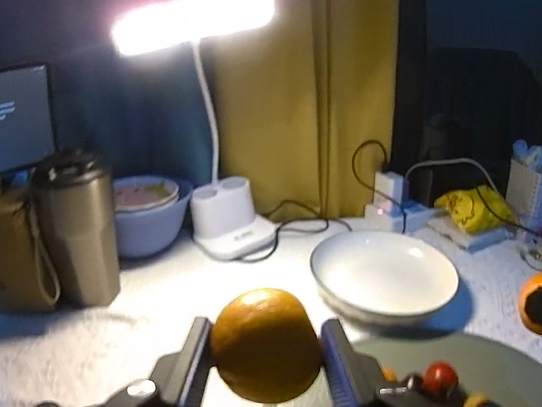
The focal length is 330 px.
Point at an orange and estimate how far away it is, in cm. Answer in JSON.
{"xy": [265, 346], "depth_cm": 9.9}
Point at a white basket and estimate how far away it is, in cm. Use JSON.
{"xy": [534, 194], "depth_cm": 43.2}
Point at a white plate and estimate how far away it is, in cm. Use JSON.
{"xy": [389, 280], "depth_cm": 37.3}
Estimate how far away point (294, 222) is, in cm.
53.1
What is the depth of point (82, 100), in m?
0.410
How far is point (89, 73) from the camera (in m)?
0.391
